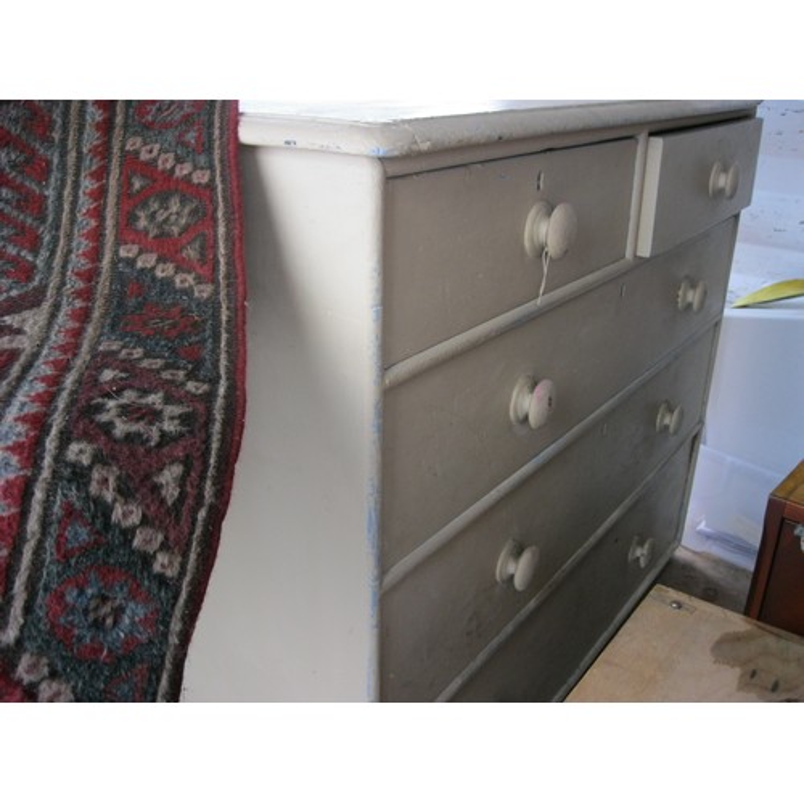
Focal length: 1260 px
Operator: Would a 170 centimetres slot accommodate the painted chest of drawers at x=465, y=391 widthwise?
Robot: yes
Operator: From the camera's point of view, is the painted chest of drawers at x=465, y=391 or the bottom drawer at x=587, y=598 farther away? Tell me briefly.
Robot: The bottom drawer, I'd say.
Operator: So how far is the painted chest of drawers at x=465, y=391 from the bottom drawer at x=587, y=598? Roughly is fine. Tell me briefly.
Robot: Roughly 78 centimetres in a straight line.
